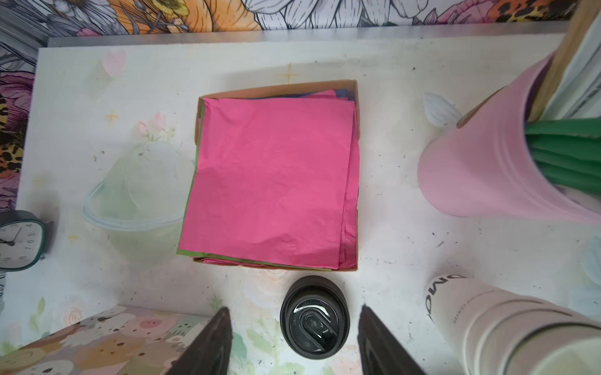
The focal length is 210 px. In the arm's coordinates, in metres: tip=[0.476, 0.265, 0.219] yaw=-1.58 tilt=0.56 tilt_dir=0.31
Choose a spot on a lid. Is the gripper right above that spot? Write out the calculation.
Lid: pixel (314, 314)
Where the gripper would land: (322, 249)
Gap right in the image ~ -0.010 m
Gap up in the image ~ -0.075 m
Image right, in the arm's axes = (cos(yaw), sin(yaw)) = (cos(-1.58), sin(-1.58)) = (-0.009, -1.000)
Image up, in the arm's axes = (-sin(yaw), cos(yaw)) = (1.000, -0.009)
Move = gap right * image right + gap up * image up = -0.010 * (-0.009, -1.000) + (-0.075) * (1.000, -0.009) = (-0.075, 0.011) m
Target = tip + move = (0.476, 0.265) + (-0.075, 0.011) = (0.401, 0.276) m
Length of the move = sqrt((-0.075)**2 + 0.011**2) = 0.076 m
Lined up (within 0.02 m)? 0.076 >= 0.02, so no
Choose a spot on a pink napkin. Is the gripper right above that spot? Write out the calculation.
Pink napkin: pixel (272, 210)
Where the gripper would land: (322, 249)
Gap right in the image ~ -0.064 m
Gap up in the image ~ 0.045 m
Image right, in the arm's axes = (cos(yaw), sin(yaw)) = (cos(-1.58), sin(-1.58)) = (-0.009, -1.000)
Image up, in the arm's axes = (-sin(yaw), cos(yaw)) = (1.000, -0.009)
Move = gap right * image right + gap up * image up = -0.064 * (-0.009, -1.000) + 0.045 * (1.000, -0.009) = (0.046, 0.064) m
Target = tip + move = (0.476, 0.265) + (0.046, 0.064) = (0.522, 0.329) m
Length of the move = sqrt(0.046**2 + 0.064**2) = 0.079 m
Lined up (within 0.02 m)? 0.079 >= 0.02, so no
